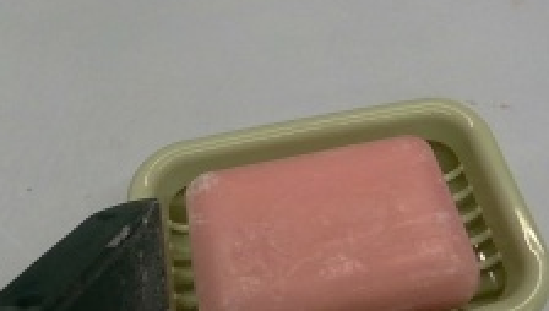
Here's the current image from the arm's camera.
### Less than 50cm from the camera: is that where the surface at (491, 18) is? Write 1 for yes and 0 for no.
1

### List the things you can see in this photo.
A pink bar of soap, a pale green soap dish, a dark gripper finger and a plain light grey surface are in view.

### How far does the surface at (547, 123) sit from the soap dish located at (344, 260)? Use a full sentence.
From the soap dish located at (344, 260) to the surface at (547, 123) it is 12.7cm.

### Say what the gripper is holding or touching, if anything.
Possibly touching the dish's edge; not clearly holding anything.

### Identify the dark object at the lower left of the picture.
It is a dark, angular finger that appears to be part of the gripper.

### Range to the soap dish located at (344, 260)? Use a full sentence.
The distance between the camera and the soap dish located at (344, 260) comes out to 13.9cm.

